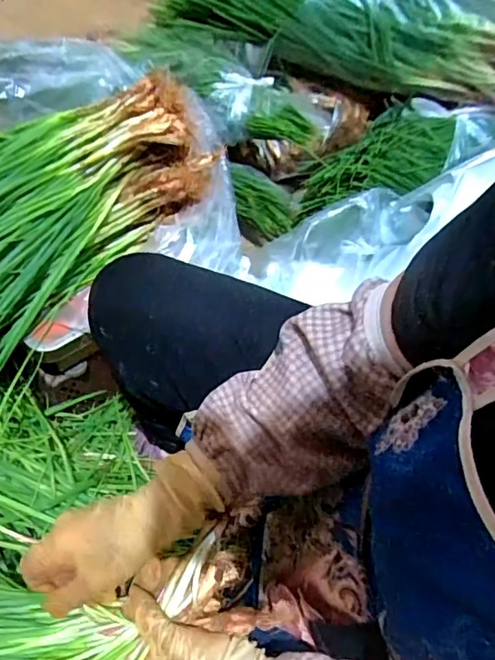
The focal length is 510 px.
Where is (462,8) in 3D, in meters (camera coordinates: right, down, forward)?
(0.329, -0.499, 0.986)

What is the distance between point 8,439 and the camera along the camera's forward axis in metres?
0.636

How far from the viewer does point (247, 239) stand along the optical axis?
107.1 centimetres

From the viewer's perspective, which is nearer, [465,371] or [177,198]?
[465,371]

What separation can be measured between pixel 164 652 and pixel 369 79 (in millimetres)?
1018

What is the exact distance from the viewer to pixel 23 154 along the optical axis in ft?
2.204

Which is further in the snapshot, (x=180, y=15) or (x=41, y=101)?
(x=180, y=15)

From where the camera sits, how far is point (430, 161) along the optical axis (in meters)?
1.038

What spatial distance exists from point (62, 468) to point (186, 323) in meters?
0.306

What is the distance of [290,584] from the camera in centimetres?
43.5

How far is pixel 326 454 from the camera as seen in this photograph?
0.377 metres

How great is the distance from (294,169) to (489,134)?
339mm

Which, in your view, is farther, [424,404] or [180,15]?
[180,15]

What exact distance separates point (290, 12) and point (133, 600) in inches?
38.41

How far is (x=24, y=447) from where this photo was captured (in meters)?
0.641

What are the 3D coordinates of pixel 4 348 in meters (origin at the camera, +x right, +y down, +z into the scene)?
(-0.327, 0.027, 0.647)

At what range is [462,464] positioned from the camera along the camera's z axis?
0.264 m

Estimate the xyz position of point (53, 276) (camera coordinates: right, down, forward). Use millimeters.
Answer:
(-261, -67, 665)

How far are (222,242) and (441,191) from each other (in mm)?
344

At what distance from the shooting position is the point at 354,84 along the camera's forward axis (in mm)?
1090

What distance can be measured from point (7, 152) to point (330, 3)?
626 mm

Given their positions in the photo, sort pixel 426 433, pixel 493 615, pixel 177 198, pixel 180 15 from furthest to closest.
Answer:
pixel 180 15
pixel 177 198
pixel 426 433
pixel 493 615

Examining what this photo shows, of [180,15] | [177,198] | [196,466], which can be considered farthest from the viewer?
[180,15]
